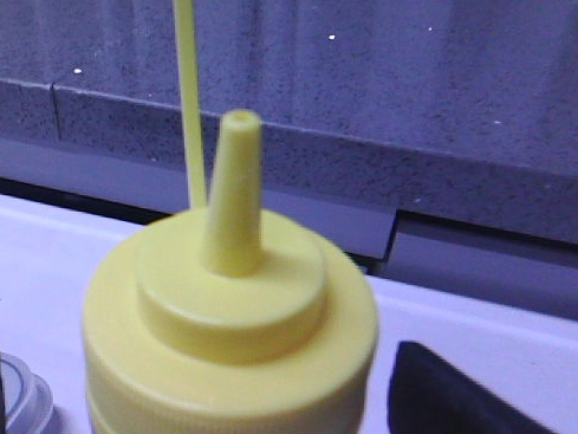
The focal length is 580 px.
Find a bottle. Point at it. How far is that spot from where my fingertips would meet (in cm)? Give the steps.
Where the fingertips would meet: pixel (208, 386), depth ≈ 11.7 cm
Bottle: pixel (231, 322), depth ≈ 9.8 cm
Forward = object depth - fingertip depth = 9.8 - 11.7 = -1.9 cm
Right of the fingertips ≈ 0.4 cm
Down from the fingertips ≈ -1.6 cm
Distance = sqrt(forward^2 + right^2 + down^2) = sqrt((-1.9)^2 + 0.4^2 + (-1.6)^2) = 2.5 cm
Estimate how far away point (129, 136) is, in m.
0.367
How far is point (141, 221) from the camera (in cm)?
42.7
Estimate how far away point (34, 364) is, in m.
0.311
